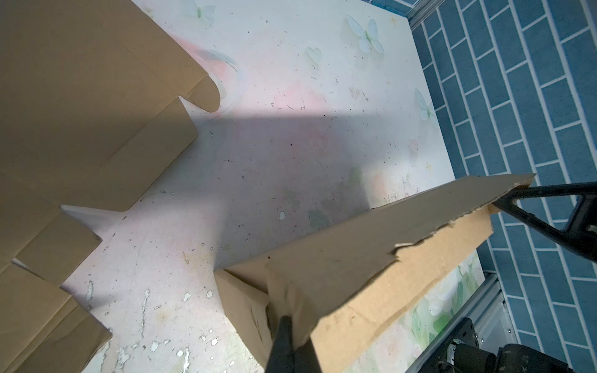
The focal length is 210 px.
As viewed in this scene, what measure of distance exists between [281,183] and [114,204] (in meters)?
0.19

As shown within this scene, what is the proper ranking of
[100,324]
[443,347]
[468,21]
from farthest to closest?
[468,21], [443,347], [100,324]

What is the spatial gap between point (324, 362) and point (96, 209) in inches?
9.40

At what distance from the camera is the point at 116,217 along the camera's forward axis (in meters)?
0.21

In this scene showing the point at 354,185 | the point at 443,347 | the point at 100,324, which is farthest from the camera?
the point at 443,347

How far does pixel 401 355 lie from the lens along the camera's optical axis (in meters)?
0.37

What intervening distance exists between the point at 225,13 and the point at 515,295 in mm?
906

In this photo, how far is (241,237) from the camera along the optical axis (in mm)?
267

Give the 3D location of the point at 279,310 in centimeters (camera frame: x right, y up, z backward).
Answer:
(-0.5, -4.8, -10.1)

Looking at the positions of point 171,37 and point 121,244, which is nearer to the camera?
point 121,244

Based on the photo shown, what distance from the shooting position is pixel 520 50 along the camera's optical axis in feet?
1.58

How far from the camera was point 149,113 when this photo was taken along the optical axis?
237 millimetres

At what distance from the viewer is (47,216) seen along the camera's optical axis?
187mm

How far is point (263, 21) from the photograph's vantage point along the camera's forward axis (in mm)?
340

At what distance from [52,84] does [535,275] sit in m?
0.95

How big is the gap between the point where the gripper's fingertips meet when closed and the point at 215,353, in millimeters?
192

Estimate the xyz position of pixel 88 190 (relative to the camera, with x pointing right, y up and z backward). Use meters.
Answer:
(-0.196, 0.013, -0.202)

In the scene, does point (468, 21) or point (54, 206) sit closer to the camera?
point (54, 206)

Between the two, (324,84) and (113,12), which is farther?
(324,84)

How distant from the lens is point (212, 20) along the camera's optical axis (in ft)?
0.97

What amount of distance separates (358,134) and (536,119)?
44.0 centimetres

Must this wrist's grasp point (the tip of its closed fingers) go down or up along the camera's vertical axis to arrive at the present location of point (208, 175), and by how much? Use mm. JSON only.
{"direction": "up", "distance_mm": 83}

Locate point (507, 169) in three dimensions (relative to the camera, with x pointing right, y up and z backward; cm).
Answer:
(55.5, 8.3, -53.2)

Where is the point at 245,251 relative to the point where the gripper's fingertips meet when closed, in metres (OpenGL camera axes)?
(-0.056, -0.006, -0.172)

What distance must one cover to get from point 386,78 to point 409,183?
239 mm

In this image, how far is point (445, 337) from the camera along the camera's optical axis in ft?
1.42

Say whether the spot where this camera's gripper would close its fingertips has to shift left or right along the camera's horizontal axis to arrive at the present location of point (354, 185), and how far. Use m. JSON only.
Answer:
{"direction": "right", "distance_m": 0.118}
